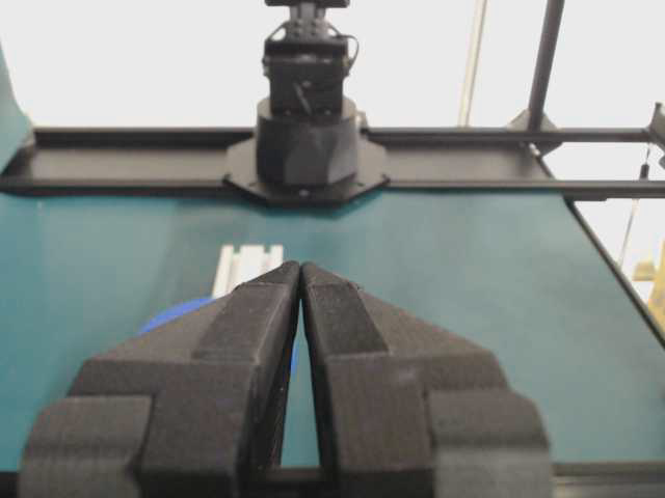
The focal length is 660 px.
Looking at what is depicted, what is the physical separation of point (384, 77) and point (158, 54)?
0.384 m

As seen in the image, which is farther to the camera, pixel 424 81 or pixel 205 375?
pixel 424 81

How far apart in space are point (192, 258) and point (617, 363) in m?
0.422

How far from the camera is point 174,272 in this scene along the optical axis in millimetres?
680

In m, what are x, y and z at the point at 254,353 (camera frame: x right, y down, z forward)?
(-0.010, 0.016, 0.098)

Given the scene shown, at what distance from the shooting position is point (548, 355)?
0.567 m

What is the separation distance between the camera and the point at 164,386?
0.088 metres

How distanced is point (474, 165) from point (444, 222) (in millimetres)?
171

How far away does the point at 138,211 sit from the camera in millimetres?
800

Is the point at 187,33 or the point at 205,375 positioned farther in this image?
the point at 187,33

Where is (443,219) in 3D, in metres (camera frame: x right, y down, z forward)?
(0.144, -0.030, 0.779)

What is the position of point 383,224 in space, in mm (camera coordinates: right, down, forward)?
(73, -24, 768)

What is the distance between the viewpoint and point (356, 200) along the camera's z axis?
2.688 ft

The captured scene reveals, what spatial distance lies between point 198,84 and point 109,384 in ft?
3.602

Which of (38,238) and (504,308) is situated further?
(38,238)

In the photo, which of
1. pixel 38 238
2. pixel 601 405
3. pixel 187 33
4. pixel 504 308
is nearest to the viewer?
pixel 601 405

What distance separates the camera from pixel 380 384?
0.086m

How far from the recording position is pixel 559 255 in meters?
0.708

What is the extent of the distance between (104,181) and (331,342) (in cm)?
79.0

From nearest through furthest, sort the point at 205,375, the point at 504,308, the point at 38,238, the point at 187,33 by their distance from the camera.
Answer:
the point at 205,375, the point at 504,308, the point at 38,238, the point at 187,33

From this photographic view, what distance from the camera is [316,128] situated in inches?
29.57

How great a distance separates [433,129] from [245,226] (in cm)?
36.4

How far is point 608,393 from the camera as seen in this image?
525 mm
